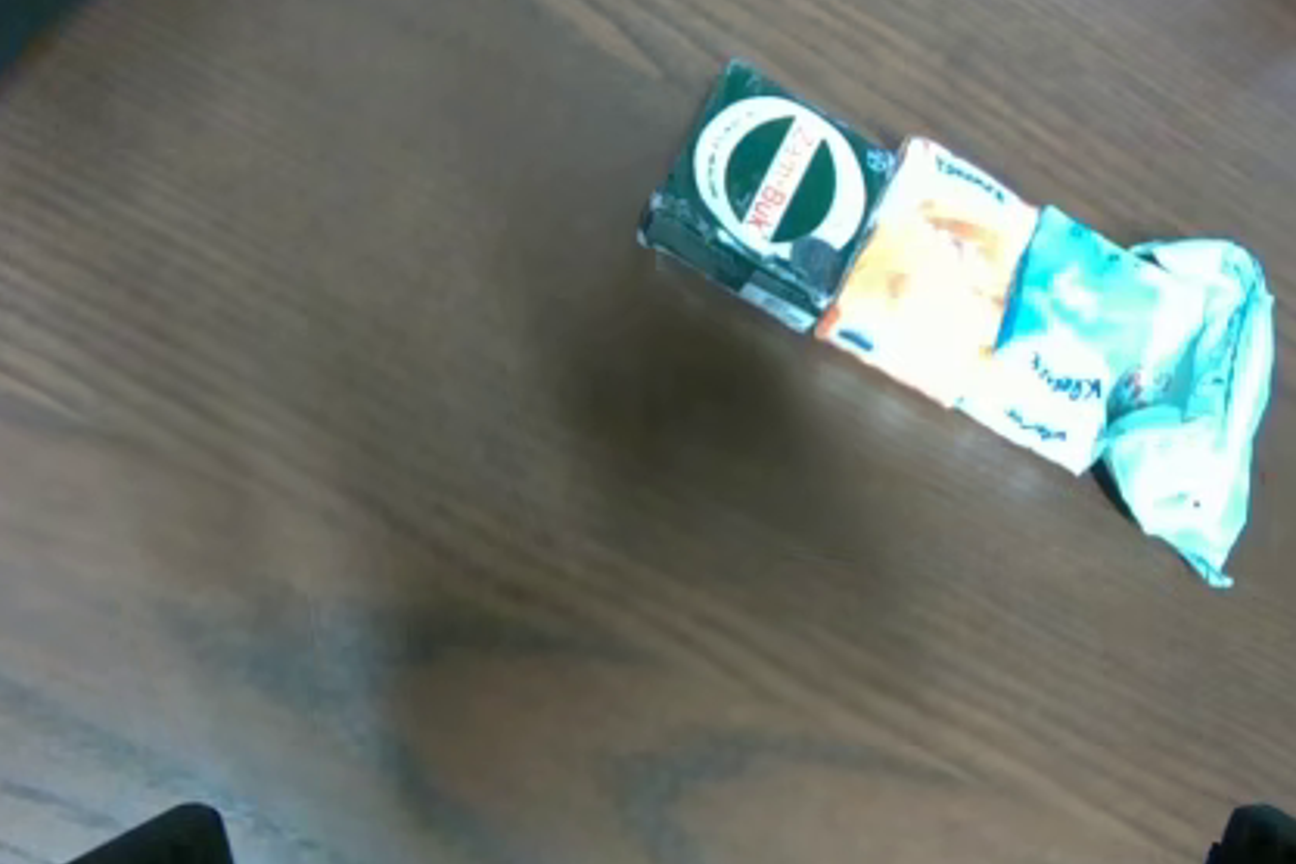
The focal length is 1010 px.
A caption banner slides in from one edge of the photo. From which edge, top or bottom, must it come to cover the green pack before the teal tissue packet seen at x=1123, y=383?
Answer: Top.
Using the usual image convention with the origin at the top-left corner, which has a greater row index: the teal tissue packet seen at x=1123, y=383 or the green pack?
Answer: The teal tissue packet.
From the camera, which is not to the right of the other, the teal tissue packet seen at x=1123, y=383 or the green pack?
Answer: The green pack.
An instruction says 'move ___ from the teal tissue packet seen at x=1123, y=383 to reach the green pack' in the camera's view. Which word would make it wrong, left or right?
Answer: Right.
